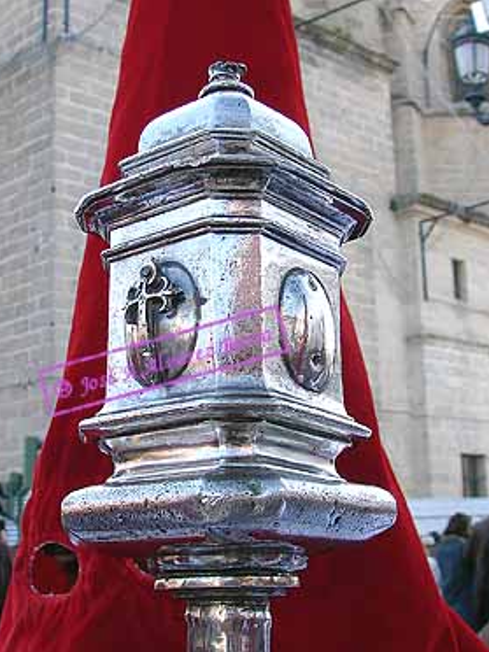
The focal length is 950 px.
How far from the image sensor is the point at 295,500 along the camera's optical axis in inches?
29.5

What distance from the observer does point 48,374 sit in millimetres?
1152

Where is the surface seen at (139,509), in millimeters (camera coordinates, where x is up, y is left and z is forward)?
(-150, 86, 769)

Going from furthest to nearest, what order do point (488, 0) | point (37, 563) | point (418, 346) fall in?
1. point (418, 346)
2. point (488, 0)
3. point (37, 563)

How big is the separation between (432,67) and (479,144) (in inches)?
75.9

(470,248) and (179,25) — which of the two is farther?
(470,248)

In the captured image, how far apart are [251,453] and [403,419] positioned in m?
13.8

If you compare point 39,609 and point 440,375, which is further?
point 440,375

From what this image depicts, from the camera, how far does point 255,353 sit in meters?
0.79

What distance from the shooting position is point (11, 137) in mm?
11246

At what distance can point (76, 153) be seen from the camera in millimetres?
10700

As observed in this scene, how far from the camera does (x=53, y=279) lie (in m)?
10.2

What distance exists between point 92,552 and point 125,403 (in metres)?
0.35

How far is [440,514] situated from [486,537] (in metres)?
6.80

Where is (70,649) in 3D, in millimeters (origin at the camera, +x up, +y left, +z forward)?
(-372, 199, 1073)

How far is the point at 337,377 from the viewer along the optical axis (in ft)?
2.98

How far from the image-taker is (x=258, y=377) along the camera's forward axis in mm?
784

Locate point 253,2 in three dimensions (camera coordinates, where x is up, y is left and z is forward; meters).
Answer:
(0.45, -0.01, 1.32)

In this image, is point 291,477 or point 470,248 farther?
point 470,248

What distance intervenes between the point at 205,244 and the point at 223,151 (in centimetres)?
8

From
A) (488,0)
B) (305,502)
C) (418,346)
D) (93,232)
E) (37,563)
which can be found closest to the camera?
(305,502)

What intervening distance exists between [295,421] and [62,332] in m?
9.53

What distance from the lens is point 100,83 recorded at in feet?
36.4
